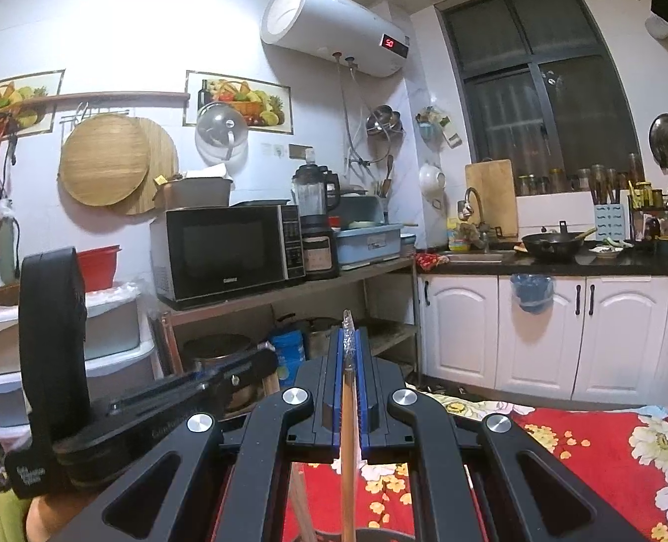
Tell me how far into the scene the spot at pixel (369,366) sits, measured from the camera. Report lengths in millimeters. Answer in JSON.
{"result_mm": 97}
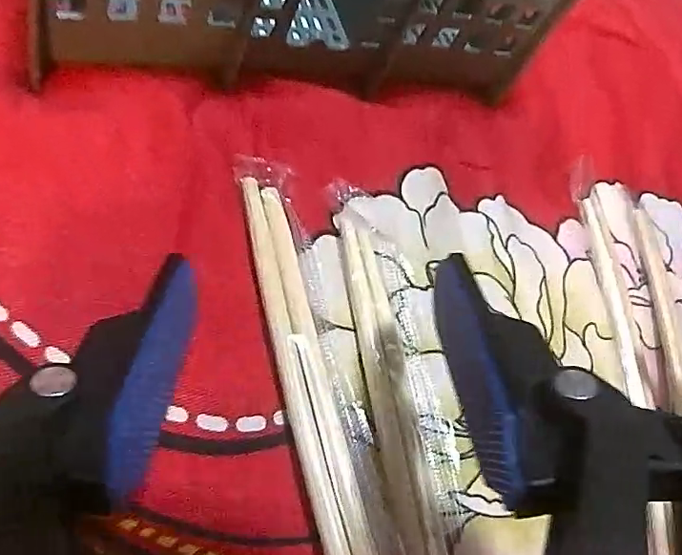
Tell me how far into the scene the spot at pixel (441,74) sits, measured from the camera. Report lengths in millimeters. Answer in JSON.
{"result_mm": 197}
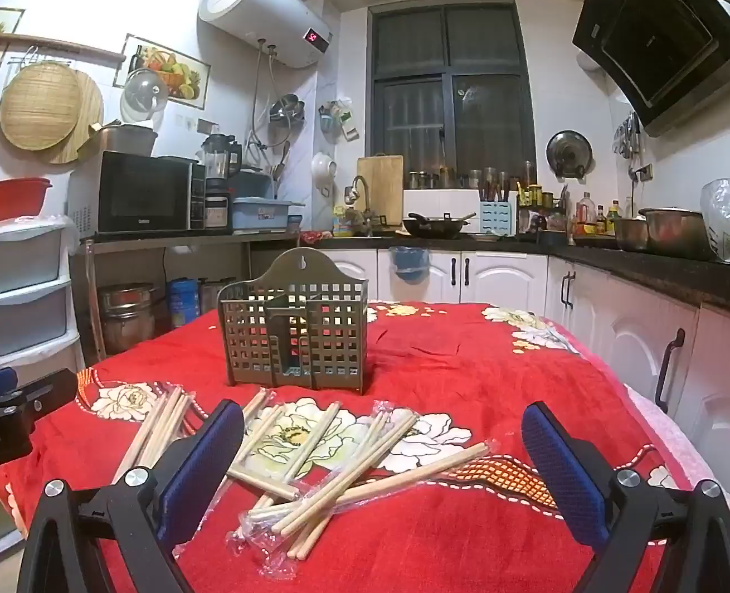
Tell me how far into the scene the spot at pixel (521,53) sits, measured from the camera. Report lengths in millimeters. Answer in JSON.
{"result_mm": 1733}
